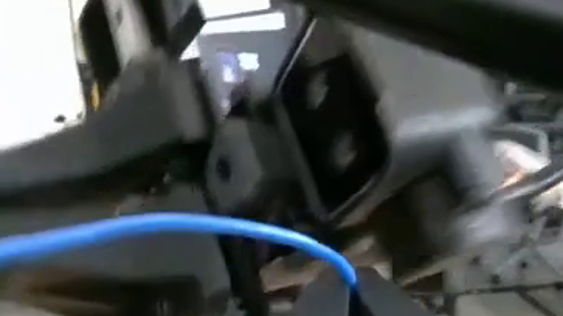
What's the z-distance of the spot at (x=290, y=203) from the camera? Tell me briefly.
In camera coordinates, the spot at (x=290, y=203) has a depth of 139mm.
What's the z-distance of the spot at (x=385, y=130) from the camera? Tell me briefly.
In camera coordinates, the spot at (x=385, y=130) has a depth of 110mm.
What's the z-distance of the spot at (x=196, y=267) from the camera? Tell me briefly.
In camera coordinates, the spot at (x=196, y=267) has a depth of 118mm.
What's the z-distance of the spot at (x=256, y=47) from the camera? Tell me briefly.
In camera coordinates, the spot at (x=256, y=47) has a depth of 1072mm.
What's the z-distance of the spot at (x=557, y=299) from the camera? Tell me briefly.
In camera coordinates, the spot at (x=557, y=299) has a depth of 2923mm.
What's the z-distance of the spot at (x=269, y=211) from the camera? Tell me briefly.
In camera coordinates, the spot at (x=269, y=211) has a depth of 136mm.
